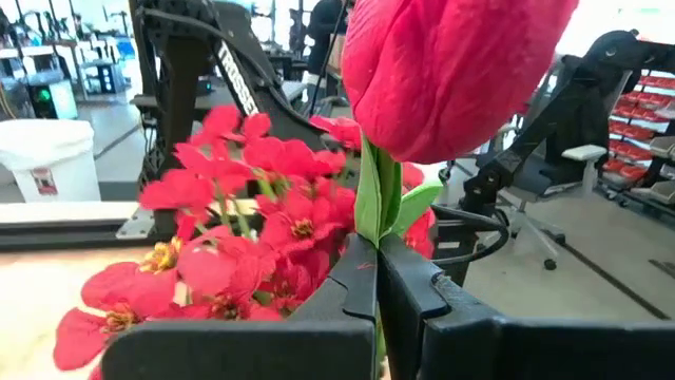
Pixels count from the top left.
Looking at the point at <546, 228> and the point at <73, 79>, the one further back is the point at <73, 79>.
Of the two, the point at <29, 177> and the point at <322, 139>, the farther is the point at <29, 177>.
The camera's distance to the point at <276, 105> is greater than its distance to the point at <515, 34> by 0.270 m.
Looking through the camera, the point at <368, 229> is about 0.101 m away.
